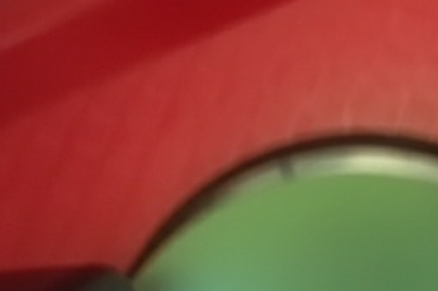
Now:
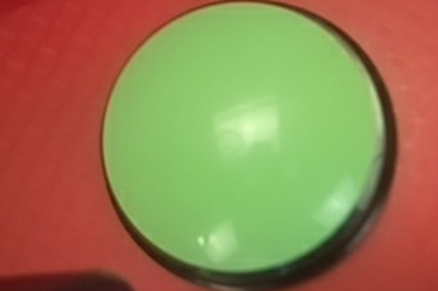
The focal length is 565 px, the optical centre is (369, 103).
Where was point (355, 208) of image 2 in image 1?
out of view
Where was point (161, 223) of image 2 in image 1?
out of view
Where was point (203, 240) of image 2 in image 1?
out of view
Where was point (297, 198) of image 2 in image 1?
out of view
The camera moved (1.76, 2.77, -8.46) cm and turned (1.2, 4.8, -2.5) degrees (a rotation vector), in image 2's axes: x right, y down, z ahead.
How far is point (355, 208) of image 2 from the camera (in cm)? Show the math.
In image 1: out of view, so can't triangulate
Depth by eye ≈ 14.6 cm
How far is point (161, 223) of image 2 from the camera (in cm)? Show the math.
In image 1: out of view, so can't triangulate
Depth by eye ≈ 13.9 cm
